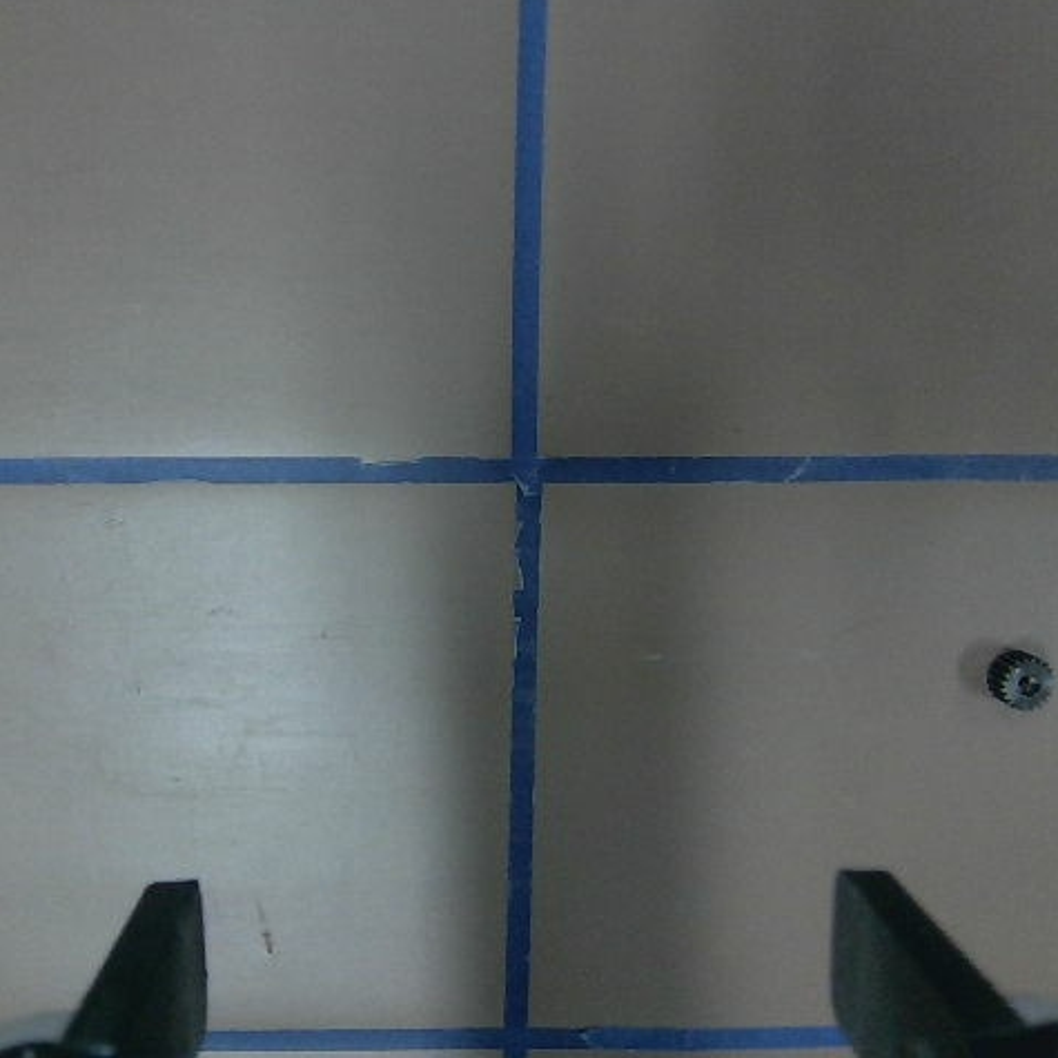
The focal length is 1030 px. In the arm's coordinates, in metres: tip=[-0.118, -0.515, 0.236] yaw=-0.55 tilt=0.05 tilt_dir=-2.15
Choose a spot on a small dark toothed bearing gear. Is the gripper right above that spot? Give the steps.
Small dark toothed bearing gear: at (1021, 678)
Where the gripper would land: (464, 578)
Gap right in the picture: about 0.216 m
Gap up in the picture: about -0.041 m
Picture right, in the arm's axes = (cos(yaw), sin(yaw)) = (cos(-0.55), sin(-0.55)) = (0.853, -0.523)
Picture up, in the arm's axes = (-sin(yaw), cos(yaw)) = (0.523, 0.853)
Move = gap right * picture right + gap up * picture up = 0.216 * (0.853, -0.523) + (-0.041) * (0.523, 0.853) = (0.163, -0.148) m
Target = tip + move = (-0.118, -0.515) + (0.163, -0.148) = (0.045, -0.663) m
Length of the move = sqrt(0.163^2 + (-0.148)^2) = 0.220 m
Lined up (within 0.02 m)? 0.220 >= 0.02, so no
